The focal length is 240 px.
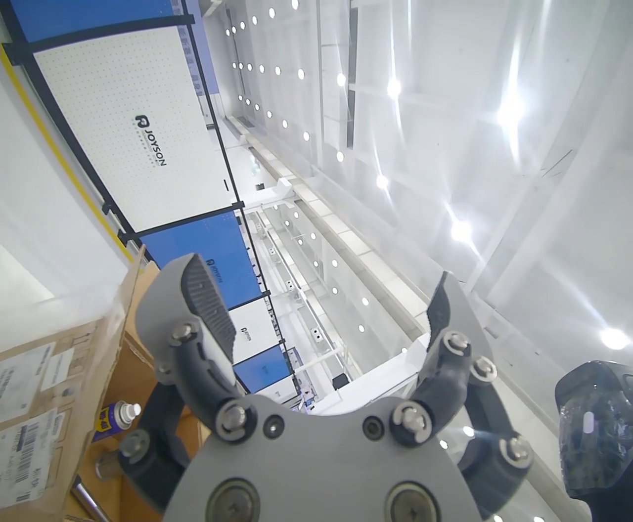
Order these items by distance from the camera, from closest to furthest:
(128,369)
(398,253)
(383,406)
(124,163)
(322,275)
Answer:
(383,406)
(128,369)
(124,163)
(398,253)
(322,275)

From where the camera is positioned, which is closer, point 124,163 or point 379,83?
point 124,163

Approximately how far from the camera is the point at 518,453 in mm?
57

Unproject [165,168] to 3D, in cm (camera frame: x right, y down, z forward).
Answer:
(-137.7, -81.5, 200.5)

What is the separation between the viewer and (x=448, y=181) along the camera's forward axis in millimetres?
4466

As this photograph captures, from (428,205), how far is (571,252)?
256.7 cm

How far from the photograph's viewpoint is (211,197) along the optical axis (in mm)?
2349

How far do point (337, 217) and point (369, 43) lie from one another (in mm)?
4436

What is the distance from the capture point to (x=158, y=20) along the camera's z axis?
1.43 metres

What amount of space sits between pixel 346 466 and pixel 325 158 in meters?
8.02

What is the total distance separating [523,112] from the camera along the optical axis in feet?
10.11

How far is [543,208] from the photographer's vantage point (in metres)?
3.35

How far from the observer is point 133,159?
1.86 m

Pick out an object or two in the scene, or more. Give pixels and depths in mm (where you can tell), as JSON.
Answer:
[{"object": "box wall", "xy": [53, 376]}, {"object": "spray can", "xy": [116, 418], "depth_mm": 327}]

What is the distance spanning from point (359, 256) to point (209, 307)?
22.344ft

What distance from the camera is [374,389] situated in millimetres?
5683

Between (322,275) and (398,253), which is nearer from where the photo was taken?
(398,253)

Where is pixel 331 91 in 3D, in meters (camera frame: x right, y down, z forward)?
(0.215, -4.510, 6.137)
